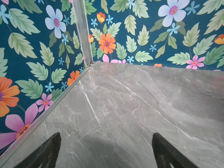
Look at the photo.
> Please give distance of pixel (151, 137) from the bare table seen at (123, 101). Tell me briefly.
Somewhere around 10.1cm.
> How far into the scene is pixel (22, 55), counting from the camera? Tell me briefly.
Approximately 23.3cm.
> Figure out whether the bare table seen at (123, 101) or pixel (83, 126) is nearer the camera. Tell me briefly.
Looks like pixel (83, 126).
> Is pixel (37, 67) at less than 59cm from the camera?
Yes
